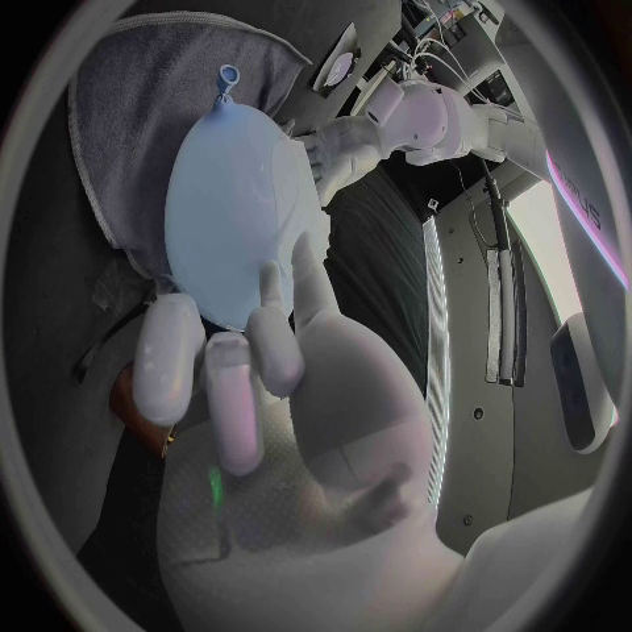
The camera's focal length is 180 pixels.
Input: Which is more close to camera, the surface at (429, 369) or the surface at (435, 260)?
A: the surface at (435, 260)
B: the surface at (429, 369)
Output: B
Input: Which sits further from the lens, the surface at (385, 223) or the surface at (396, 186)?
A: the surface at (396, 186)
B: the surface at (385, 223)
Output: A
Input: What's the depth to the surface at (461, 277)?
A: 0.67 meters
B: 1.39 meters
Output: B
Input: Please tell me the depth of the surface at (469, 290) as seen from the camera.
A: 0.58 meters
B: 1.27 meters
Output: B
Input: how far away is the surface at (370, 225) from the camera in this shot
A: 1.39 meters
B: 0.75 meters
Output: A
